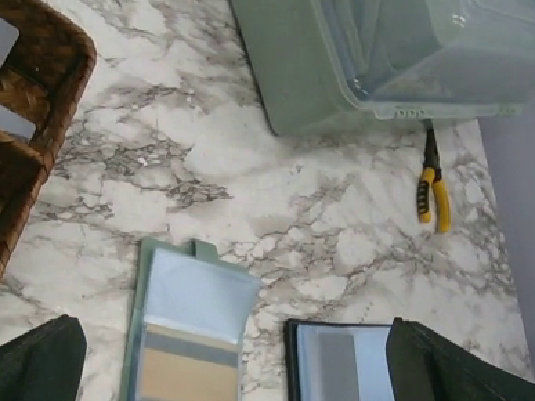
<question>Tell the distance of the fingers tips to the grey credit card at column 335, row 346.</question>
<answer>About 39.0 cm.</answer>
